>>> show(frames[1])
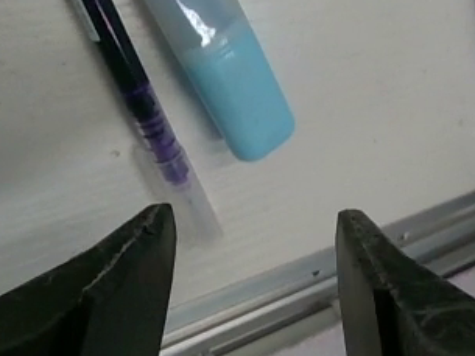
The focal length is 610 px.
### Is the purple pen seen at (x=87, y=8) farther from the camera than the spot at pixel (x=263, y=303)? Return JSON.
{"estimate": false}

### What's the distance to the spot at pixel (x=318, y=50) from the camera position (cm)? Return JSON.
{"estimate_cm": 21.0}

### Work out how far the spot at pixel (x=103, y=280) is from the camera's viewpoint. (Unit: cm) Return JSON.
{"estimate_cm": 9.8}

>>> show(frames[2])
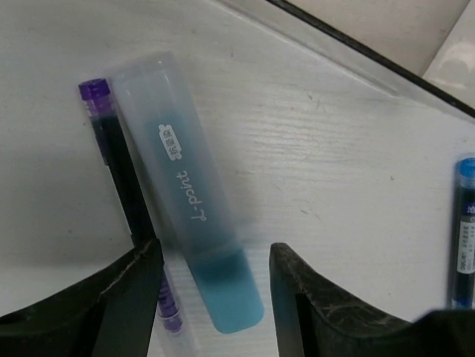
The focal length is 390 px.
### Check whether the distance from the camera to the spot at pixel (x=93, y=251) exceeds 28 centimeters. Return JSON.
{"estimate": false}

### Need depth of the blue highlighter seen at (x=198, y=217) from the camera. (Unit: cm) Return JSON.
{"estimate_cm": 14.5}

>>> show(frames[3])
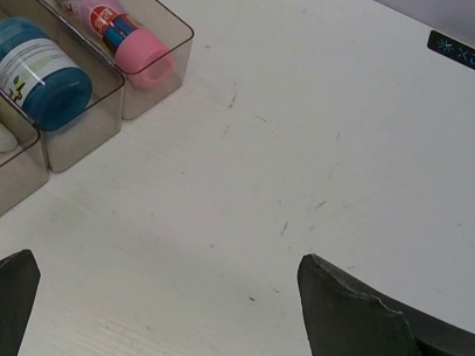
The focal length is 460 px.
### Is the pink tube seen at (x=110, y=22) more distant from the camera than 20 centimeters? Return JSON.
{"estimate": true}

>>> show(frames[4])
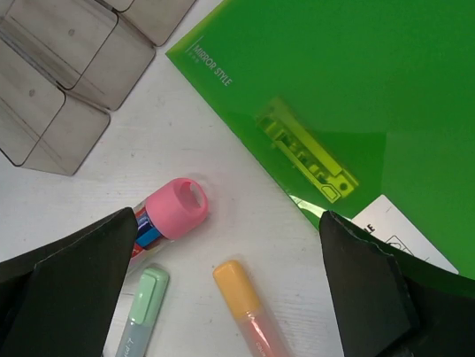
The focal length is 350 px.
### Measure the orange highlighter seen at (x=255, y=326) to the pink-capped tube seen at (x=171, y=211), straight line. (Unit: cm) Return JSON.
{"estimate_cm": 10.6}

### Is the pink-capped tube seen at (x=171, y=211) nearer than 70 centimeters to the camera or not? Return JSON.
{"estimate": true}

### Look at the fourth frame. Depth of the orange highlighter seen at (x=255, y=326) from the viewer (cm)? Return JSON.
{"estimate_cm": 25.5}

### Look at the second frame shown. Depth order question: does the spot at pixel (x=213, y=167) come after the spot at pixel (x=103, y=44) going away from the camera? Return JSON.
{"estimate": true}

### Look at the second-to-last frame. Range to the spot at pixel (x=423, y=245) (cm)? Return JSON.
{"estimate_cm": 41.3}

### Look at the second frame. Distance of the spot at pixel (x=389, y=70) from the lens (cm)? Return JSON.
{"estimate_cm": 15.0}

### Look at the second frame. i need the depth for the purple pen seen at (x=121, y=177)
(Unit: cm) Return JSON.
{"estimate_cm": 14.2}

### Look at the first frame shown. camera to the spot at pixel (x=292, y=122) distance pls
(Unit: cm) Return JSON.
{"estimate_cm": 19.7}

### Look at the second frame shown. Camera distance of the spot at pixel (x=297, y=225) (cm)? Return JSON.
{"estimate_cm": 17.1}

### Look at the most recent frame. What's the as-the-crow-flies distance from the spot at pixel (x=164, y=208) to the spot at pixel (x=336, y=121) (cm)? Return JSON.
{"estimate_cm": 14.9}

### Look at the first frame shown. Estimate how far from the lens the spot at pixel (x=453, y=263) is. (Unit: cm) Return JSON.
{"estimate_cm": 30.8}

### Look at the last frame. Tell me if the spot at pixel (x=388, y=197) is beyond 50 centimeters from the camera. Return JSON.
{"estimate": false}

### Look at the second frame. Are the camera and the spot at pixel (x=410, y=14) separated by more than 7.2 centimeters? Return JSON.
{"estimate": true}

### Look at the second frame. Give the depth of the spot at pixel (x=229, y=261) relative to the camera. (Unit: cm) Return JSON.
{"estimate_cm": 15.3}

